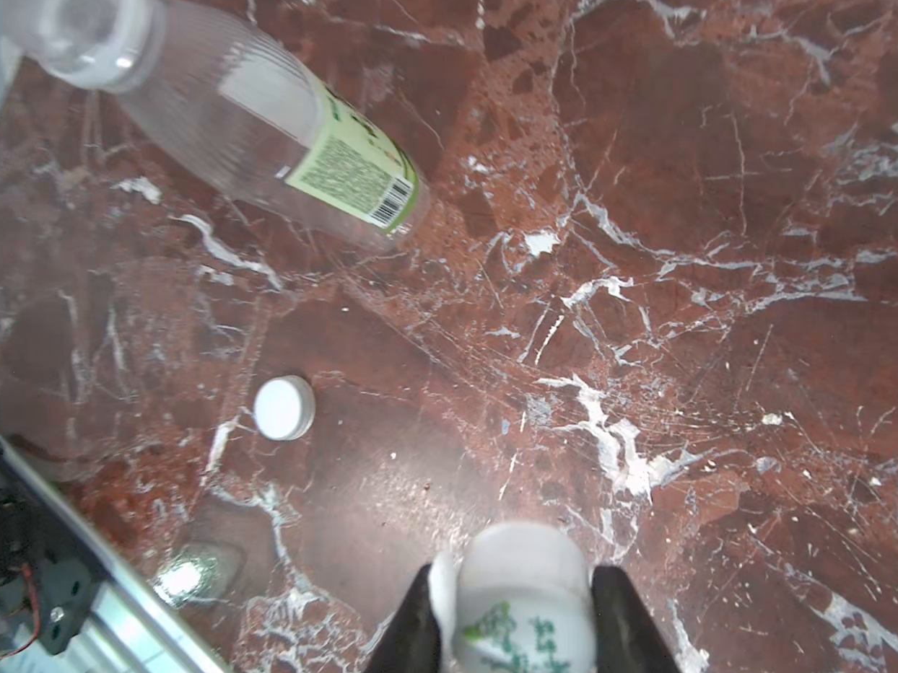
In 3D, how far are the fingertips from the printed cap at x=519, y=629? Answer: Approximately 1.6 cm.
